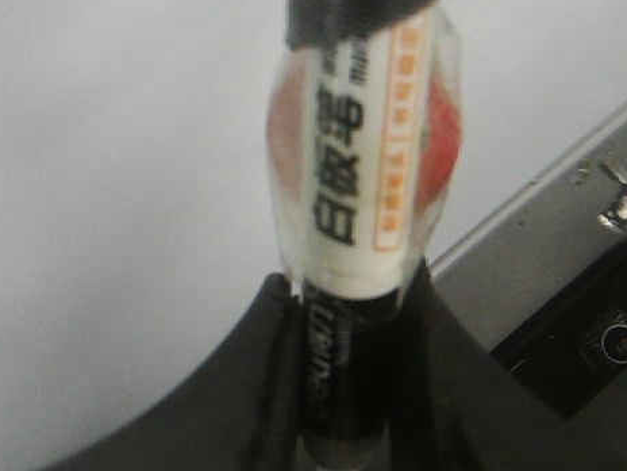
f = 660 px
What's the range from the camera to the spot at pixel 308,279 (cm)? 9.9 centimeters
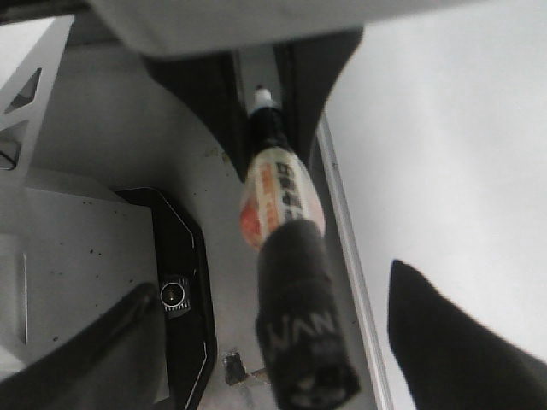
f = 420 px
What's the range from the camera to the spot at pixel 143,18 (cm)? 6.8 centimeters
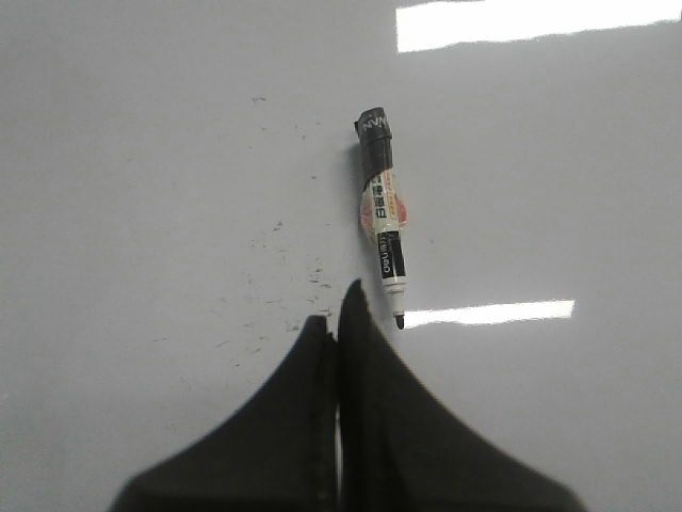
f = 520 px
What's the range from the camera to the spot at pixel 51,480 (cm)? 31.8 centimeters
